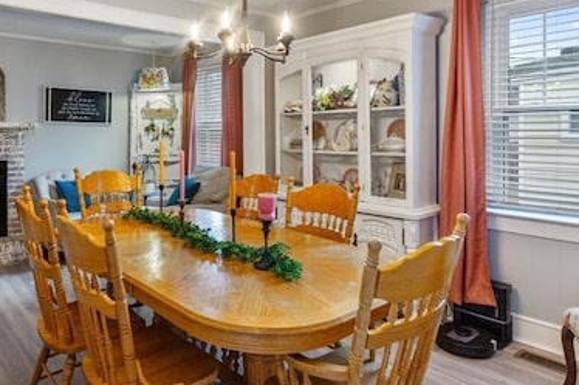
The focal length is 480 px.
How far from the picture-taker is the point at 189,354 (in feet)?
6.20

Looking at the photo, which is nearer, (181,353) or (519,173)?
(181,353)

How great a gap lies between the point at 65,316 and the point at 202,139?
394cm

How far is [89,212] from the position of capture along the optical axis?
9.78 feet

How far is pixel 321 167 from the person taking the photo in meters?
3.93

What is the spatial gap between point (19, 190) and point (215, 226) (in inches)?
129

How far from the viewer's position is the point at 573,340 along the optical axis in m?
2.83

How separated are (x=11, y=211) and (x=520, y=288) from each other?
4.58m

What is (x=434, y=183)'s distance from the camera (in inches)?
141

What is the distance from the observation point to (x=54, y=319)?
2005 mm

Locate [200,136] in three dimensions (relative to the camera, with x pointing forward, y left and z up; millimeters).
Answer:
(5683, 1089, 679)

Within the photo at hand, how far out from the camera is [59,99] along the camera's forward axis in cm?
523

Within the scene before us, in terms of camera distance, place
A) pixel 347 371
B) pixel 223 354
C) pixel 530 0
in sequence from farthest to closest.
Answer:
1. pixel 530 0
2. pixel 223 354
3. pixel 347 371

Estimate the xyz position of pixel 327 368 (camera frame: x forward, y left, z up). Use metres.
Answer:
(1.44, -0.10, -0.49)

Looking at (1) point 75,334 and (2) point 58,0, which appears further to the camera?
(2) point 58,0

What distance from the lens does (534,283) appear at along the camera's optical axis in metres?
3.30

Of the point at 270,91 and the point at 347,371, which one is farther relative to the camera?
the point at 270,91

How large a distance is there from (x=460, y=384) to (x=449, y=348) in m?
0.38

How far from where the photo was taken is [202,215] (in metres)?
3.09

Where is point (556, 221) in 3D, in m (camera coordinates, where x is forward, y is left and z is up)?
(3.14, -1.56, -0.15)

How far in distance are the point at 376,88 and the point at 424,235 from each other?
1081 mm

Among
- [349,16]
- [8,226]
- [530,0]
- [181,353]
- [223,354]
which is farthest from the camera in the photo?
[8,226]

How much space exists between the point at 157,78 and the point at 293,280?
4062mm
